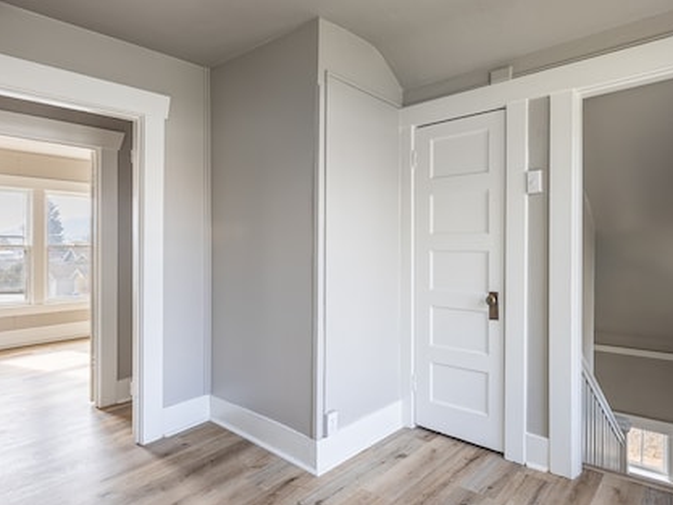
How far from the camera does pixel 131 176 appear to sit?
11.8 ft

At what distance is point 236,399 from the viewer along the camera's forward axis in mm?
2876

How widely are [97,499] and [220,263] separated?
1421 millimetres

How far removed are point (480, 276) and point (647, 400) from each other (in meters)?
3.56

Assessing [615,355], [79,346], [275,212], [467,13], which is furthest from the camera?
[79,346]

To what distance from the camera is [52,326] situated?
5863 millimetres

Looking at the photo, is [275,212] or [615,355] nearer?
[275,212]

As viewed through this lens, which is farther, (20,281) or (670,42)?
(20,281)

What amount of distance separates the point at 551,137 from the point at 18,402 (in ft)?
13.8

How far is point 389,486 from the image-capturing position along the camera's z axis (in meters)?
2.17

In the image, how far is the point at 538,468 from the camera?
7.24ft

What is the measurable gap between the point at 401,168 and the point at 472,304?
1.00 metres

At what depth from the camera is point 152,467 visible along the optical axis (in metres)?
2.49

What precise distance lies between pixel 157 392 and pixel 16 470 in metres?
0.73

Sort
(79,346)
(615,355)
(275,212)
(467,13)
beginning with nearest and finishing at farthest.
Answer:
(467,13)
(275,212)
(615,355)
(79,346)

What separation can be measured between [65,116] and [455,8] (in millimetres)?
2855

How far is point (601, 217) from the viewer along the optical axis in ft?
11.9

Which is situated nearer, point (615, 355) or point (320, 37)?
point (320, 37)

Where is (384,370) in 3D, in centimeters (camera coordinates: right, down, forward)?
(33, 76, 273)

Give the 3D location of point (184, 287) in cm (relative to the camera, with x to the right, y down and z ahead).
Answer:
(-99, 24, 297)

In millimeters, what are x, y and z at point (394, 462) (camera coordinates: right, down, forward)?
(345, 1194, 2401)

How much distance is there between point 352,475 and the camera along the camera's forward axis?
7.53 feet

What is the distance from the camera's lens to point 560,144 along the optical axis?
6.85 feet
